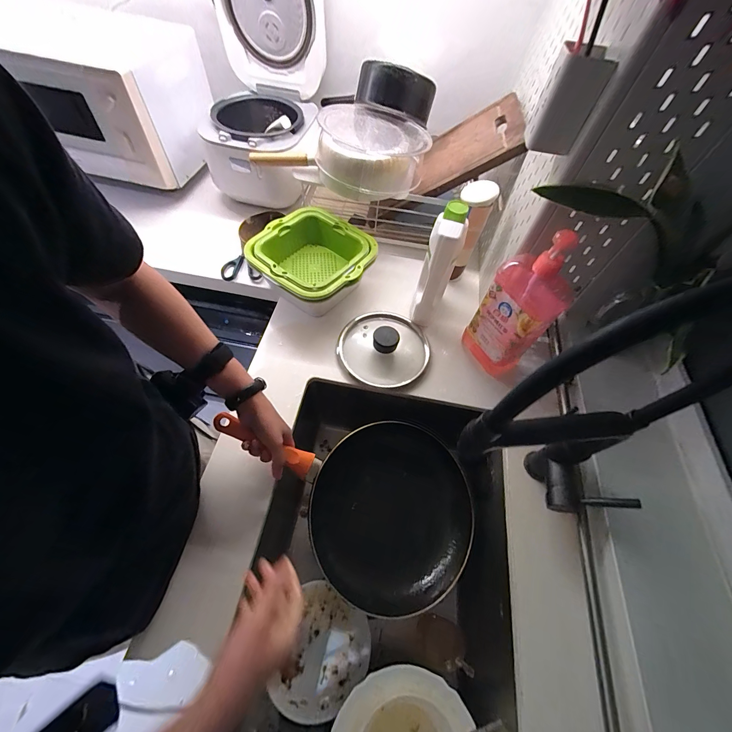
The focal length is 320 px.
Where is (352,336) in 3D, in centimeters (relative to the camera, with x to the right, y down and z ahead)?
(-2.9, -6.4, 68.3)

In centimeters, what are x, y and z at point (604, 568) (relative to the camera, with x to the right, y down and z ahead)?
(33.7, 28.6, 44.9)

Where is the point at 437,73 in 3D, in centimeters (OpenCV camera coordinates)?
(25.9, -106.6, 115.7)

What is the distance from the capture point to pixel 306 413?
0.796 metres

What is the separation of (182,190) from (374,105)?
1.861 feet

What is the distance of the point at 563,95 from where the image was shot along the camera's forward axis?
0.436 metres

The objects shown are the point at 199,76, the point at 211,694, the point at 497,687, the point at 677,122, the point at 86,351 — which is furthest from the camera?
the point at 199,76

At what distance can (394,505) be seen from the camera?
59.2 cm

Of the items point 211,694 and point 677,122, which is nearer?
point 211,694

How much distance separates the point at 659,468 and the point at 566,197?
426 mm

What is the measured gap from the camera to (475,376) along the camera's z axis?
0.646 m

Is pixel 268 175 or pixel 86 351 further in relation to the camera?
pixel 268 175

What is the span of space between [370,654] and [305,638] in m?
0.121

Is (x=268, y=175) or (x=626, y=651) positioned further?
(x=268, y=175)

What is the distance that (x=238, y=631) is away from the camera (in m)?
0.316

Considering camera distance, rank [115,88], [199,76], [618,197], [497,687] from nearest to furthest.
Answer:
[618,197] → [497,687] → [115,88] → [199,76]

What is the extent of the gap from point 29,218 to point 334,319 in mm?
533

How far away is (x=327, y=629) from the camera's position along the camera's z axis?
23.32 inches

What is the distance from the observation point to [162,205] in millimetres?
880

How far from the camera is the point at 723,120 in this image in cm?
38.9

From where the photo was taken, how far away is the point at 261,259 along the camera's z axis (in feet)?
2.117

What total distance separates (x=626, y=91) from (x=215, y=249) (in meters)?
0.907

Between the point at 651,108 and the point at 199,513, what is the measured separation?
0.810 meters
